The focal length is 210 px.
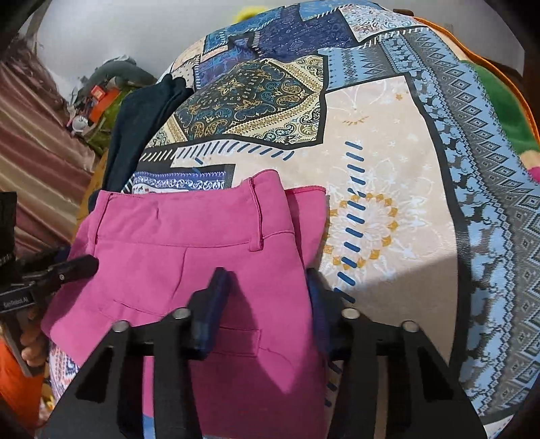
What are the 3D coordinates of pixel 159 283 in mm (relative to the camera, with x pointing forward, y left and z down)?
(133, 76, 43)

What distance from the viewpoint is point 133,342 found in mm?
62

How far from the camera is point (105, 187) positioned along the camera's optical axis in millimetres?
347

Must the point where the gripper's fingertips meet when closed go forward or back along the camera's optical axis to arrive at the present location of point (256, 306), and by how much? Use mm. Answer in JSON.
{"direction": "back", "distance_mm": 21}

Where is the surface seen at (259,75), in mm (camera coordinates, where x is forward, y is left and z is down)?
(220, 6, -191)

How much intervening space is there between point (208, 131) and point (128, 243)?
0.135m

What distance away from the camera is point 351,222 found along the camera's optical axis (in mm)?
123

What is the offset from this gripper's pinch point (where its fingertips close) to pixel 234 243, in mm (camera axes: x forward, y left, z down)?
(3, 20, -24)

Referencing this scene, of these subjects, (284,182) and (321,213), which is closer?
(321,213)

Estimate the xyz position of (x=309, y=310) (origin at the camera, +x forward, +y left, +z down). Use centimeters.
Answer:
(9.8, -2.3, 4.4)

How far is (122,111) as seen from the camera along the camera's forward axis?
34.7 centimetres

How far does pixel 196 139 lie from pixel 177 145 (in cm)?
3.0

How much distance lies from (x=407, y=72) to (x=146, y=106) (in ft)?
1.439

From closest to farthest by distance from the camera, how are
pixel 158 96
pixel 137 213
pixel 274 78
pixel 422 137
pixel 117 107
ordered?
1. pixel 422 137
2. pixel 137 213
3. pixel 274 78
4. pixel 158 96
5. pixel 117 107

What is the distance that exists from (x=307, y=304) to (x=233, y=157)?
0.134m

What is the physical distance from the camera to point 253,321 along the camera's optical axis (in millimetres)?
104

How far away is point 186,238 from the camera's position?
0.473 feet

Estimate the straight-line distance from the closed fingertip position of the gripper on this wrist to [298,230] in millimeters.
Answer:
39

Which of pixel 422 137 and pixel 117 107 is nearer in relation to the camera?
pixel 422 137

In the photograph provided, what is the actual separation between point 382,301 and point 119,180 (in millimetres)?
333

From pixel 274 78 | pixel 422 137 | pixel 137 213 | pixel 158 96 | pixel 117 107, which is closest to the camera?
pixel 422 137

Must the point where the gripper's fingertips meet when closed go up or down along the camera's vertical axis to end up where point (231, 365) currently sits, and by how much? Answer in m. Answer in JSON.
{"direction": "down", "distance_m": 0.039}

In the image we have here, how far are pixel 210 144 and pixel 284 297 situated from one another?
0.518 ft

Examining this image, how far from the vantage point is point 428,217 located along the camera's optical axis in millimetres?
86

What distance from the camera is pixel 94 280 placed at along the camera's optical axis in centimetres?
14.0

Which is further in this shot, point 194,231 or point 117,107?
point 117,107

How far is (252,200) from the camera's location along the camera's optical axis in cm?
13.6
